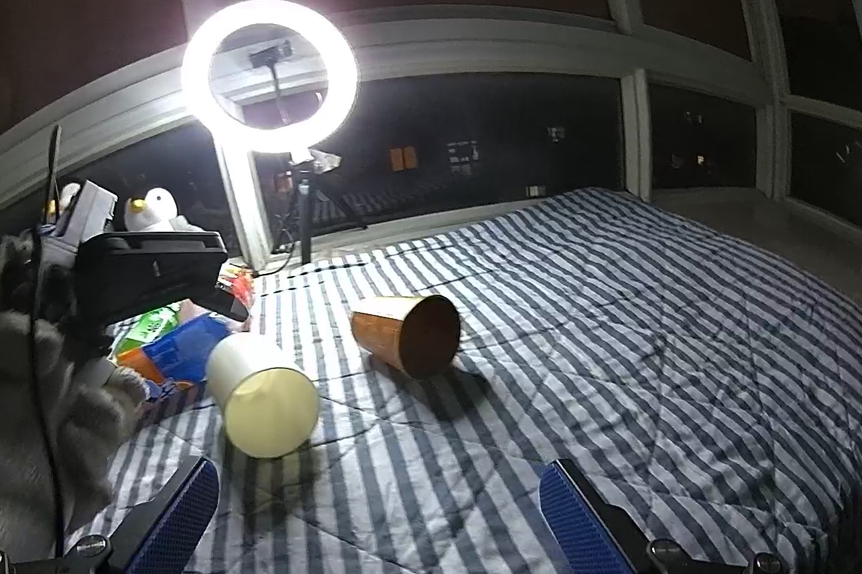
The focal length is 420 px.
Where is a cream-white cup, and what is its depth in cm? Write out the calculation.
Position in the image: (269, 404)
Edge pixels: (224, 429), (293, 360)
Span in pixels = √((293 - 224)² + (429 - 360)²) = 98 px
Actual span ≈ 7.0 cm
Depth = focal length × actual span / span in pixels = 420 × 7.0 / 98 = 30.0 cm
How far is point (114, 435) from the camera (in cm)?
14.1
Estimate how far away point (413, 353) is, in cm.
37.0
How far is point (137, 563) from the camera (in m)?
0.065
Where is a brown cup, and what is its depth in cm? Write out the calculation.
Position in the image: (417, 346)
Edge pixels: (356, 339), (459, 336)
Span in pixels = √((459 - 356)² + (339 - 336)²) = 103 px
Actual span ≈ 9.4 cm
Depth = focal length × actual span / span in pixels = 420 × 9.4 / 103 = 38.3 cm
